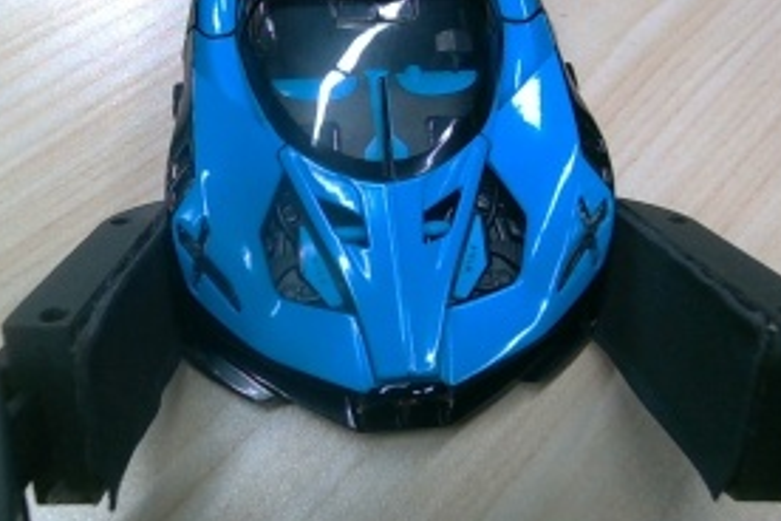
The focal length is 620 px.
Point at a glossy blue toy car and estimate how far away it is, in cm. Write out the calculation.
Location: (391, 179)
Edge pixels: (174, 145), (604, 145)
Size in the image = 604 − 174 = 430 px
True size ≈ 6.2 cm
Distance from the camera = focal length × true size / size in the image = 620 × 6.2 / 430 = 8.9 cm
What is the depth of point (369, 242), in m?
0.08
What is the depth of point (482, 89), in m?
0.10
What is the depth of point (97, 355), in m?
0.07
